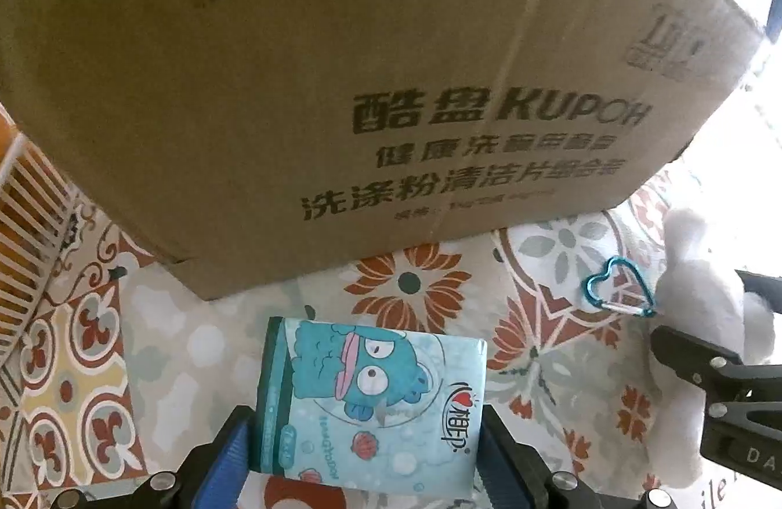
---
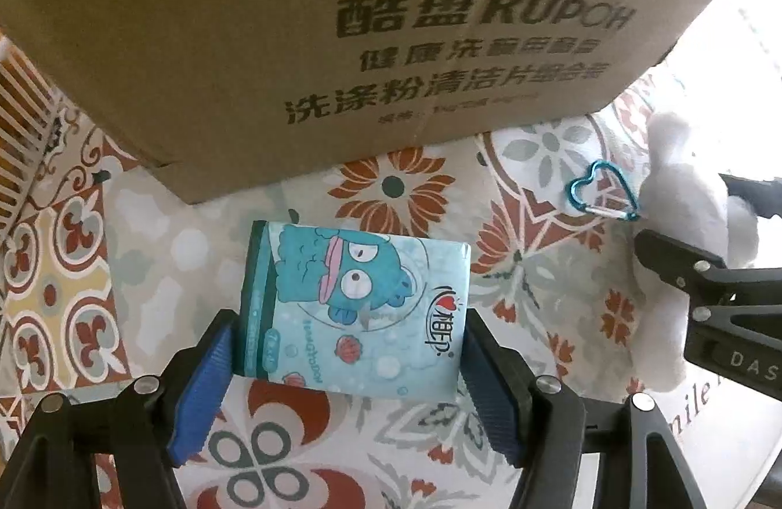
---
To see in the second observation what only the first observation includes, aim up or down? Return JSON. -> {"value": "up"}
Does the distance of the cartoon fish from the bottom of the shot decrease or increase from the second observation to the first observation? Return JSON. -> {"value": "decrease"}
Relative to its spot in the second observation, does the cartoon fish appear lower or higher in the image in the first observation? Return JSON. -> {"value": "lower"}
